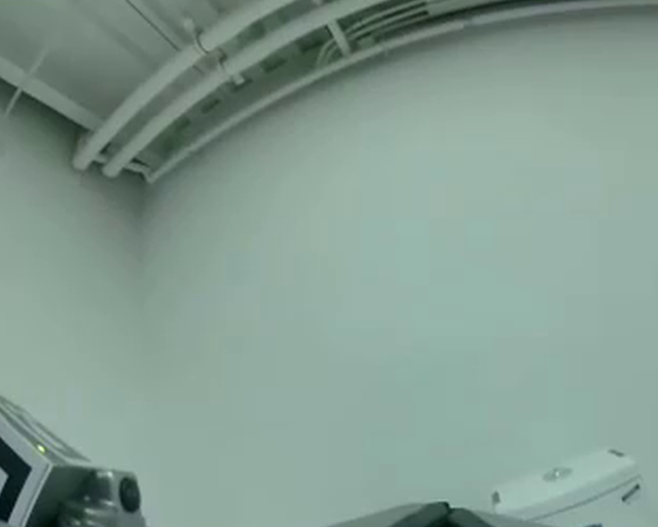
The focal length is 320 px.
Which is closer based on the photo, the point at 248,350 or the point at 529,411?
the point at 529,411

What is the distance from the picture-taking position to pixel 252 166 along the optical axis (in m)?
1.630

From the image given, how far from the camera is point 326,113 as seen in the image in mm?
1524

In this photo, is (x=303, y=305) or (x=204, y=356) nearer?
(x=303, y=305)

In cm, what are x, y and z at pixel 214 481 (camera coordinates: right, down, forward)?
(-56.5, 88.2, 124.7)

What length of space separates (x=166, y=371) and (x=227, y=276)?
56.4 cm

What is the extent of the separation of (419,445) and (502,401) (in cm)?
31.4

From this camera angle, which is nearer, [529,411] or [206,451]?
[529,411]

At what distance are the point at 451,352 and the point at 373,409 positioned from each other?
0.334 metres

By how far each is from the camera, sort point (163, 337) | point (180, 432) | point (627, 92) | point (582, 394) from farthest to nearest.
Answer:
point (163, 337) > point (180, 432) > point (627, 92) > point (582, 394)

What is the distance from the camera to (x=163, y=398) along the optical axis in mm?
1515

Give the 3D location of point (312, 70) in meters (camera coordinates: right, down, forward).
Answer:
(-0.129, -0.917, 1.572)

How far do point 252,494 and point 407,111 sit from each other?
5.511 ft

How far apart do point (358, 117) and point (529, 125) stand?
0.710 meters

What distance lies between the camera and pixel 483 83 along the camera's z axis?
1.230 m

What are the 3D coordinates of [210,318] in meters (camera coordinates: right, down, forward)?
(-0.527, 0.222, 1.476)

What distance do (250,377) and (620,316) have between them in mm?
1386

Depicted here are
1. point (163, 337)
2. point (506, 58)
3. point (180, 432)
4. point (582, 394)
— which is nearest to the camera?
point (582, 394)

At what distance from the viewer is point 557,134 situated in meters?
1.016

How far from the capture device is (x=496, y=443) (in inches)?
30.77

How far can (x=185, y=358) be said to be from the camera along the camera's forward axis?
4.911ft

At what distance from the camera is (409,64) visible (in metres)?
1.427

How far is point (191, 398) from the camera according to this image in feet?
4.659
